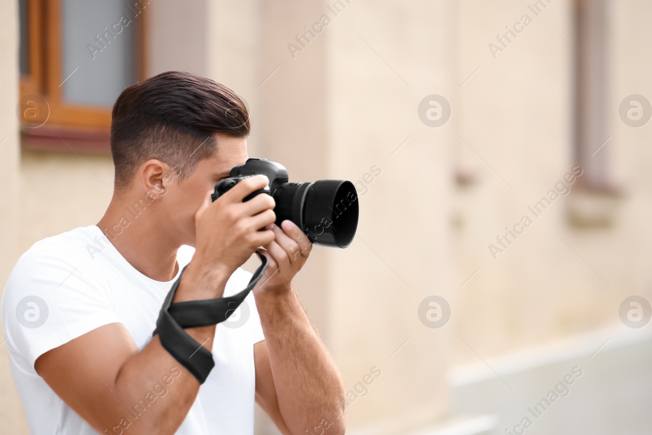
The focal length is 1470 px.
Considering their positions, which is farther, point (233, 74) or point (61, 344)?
point (233, 74)

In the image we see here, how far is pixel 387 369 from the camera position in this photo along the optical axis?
7.63 metres

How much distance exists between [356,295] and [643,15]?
838cm

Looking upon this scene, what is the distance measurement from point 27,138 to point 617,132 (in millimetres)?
9749

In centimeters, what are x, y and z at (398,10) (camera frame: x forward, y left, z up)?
(773, -38, 109)

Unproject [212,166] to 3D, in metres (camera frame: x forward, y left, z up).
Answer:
(3.10, 0.24, 0.11)

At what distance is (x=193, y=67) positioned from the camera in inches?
257

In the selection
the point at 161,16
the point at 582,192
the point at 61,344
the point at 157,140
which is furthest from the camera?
the point at 582,192

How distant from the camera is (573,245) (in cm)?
1250

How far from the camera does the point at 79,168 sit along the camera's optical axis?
5450 mm

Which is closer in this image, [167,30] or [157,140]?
[157,140]

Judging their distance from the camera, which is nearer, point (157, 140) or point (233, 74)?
point (157, 140)

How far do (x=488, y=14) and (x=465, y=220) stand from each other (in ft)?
5.07

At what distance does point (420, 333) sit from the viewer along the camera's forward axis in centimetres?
808

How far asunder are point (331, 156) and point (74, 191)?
1.78 metres

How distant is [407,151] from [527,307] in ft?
12.7

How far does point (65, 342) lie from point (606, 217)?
11.3 meters

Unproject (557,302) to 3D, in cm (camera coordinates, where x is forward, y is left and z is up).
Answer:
(1219, -191, -70)

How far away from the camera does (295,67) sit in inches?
276

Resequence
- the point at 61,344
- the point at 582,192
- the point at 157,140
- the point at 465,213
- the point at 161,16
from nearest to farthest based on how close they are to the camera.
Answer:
the point at 61,344 < the point at 157,140 < the point at 161,16 < the point at 465,213 < the point at 582,192

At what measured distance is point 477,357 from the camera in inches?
403

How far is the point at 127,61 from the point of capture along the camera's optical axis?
636 cm

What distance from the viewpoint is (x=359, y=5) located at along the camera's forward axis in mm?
7214
